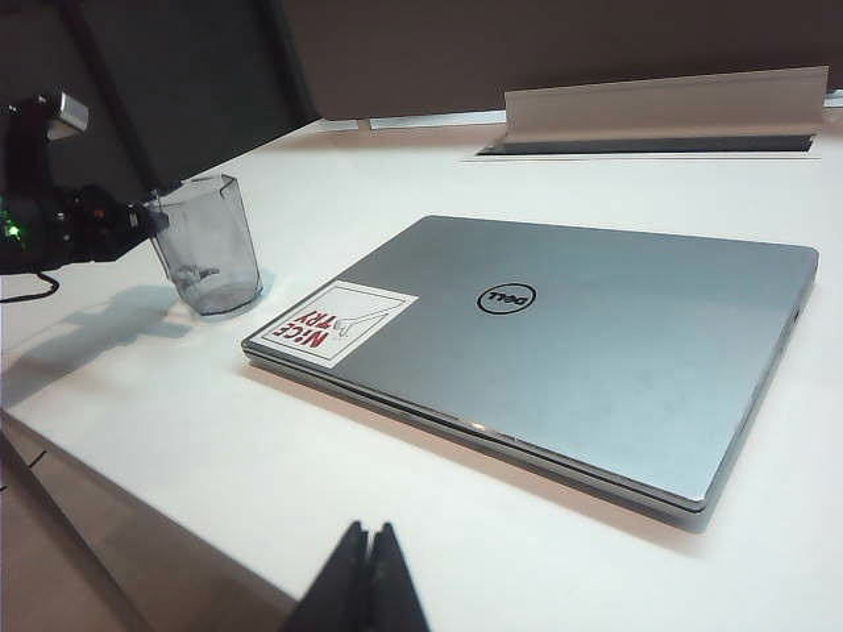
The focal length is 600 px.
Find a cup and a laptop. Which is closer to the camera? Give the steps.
Cup: at (212, 248), depth ≈ 49.2 cm
Laptop: at (578, 342), depth ≈ 34.5 cm
Comparison: 34.5 < 49.2
Closer to the camera: laptop
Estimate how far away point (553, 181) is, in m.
0.632
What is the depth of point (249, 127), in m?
1.834
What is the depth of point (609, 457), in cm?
27.0
